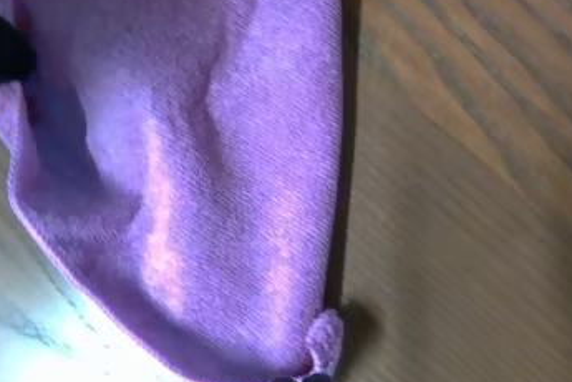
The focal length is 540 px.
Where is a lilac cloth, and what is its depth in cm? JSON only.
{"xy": [171, 123], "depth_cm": 22.3}
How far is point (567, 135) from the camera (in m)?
0.226
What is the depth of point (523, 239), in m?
0.228
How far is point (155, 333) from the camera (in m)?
0.225
